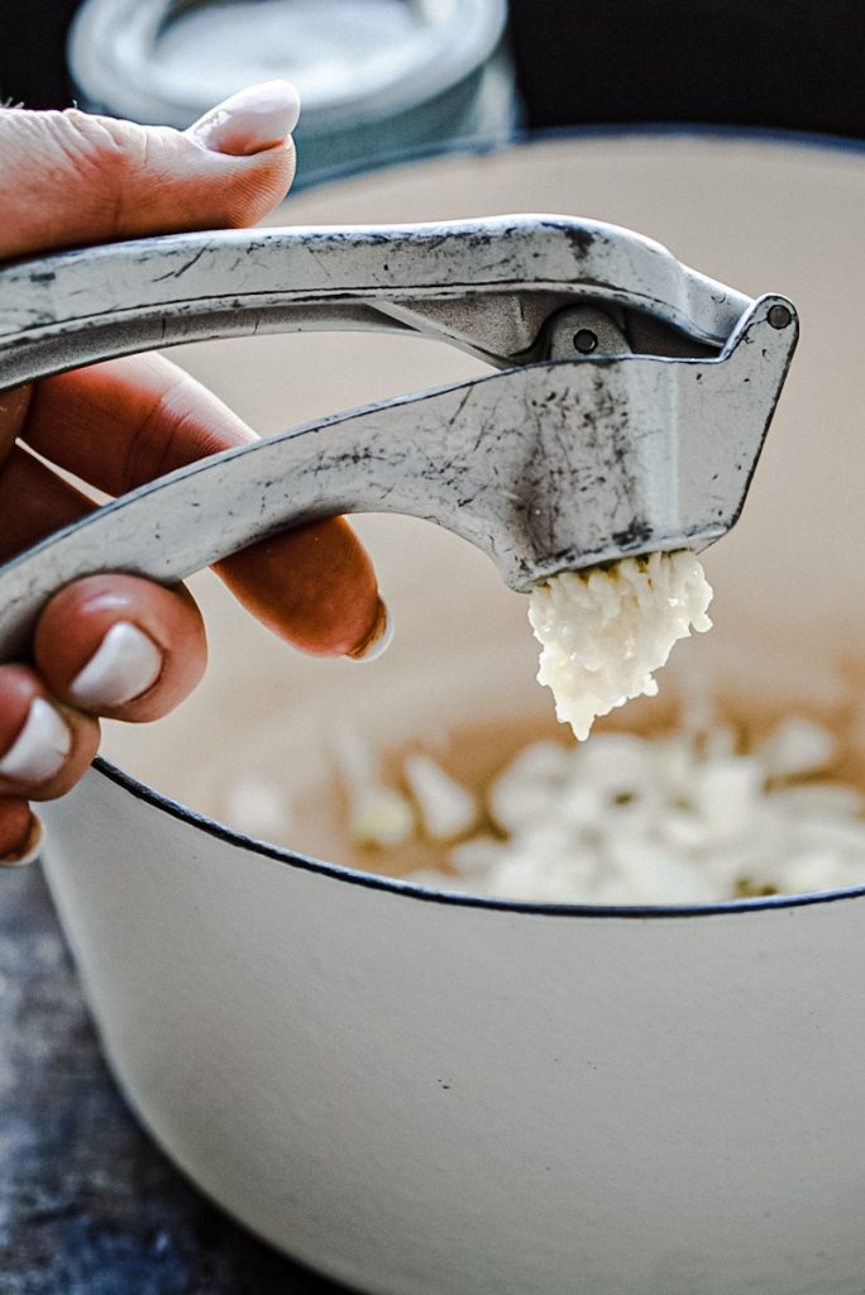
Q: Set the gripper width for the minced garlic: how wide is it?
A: 27 mm
